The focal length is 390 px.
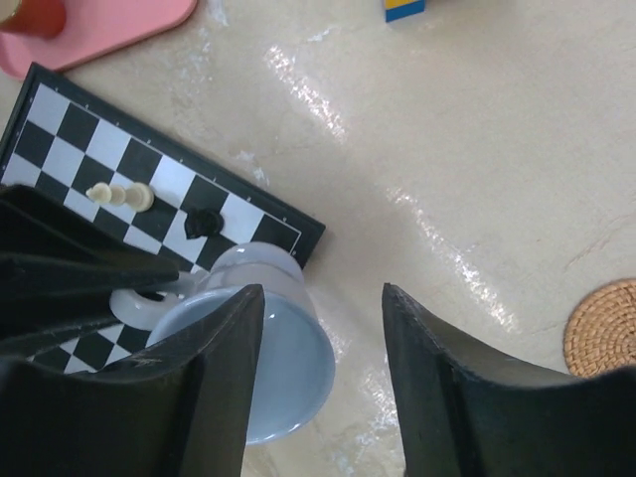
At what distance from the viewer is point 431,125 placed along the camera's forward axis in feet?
1.059

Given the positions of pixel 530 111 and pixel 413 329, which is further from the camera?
pixel 530 111

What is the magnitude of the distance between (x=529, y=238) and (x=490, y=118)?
10.3cm

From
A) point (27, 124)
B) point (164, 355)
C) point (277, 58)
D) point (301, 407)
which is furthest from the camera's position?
point (27, 124)

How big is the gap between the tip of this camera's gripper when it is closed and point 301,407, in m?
0.081

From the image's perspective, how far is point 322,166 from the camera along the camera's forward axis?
0.341 m

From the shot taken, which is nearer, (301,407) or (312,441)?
(301,407)

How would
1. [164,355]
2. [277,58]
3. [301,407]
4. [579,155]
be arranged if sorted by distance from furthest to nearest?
[277,58]
[579,155]
[301,407]
[164,355]

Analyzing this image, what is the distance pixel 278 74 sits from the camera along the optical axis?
0.342 meters

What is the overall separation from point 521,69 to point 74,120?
1.287ft

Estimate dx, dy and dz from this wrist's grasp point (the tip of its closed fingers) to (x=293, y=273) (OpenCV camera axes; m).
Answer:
(-0.017, -0.001, 0.079)

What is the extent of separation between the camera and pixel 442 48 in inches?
12.48

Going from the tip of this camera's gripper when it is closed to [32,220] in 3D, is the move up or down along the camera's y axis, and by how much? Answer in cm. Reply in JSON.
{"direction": "up", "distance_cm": 2.8}

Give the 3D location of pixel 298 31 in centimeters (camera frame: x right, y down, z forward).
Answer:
(-2.4, -18.5, 33.6)

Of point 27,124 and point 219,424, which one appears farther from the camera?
point 27,124

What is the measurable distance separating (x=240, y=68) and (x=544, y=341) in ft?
1.149

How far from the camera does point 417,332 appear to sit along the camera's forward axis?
0.310 ft

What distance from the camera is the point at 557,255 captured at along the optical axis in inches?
12.32

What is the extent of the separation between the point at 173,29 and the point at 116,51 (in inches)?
2.41

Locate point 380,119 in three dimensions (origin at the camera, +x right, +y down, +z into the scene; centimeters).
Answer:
(4.6, -10.5, 33.0)

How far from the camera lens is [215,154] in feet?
1.173

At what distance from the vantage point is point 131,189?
33.2cm

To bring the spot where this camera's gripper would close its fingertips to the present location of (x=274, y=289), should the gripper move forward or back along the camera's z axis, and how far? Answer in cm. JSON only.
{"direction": "forward", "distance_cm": 2.9}

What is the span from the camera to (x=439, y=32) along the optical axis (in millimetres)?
317

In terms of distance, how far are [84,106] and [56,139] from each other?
4.3cm

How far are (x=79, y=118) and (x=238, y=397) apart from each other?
1.176ft

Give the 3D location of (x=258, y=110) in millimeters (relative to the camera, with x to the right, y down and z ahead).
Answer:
(-60, -119, 348)
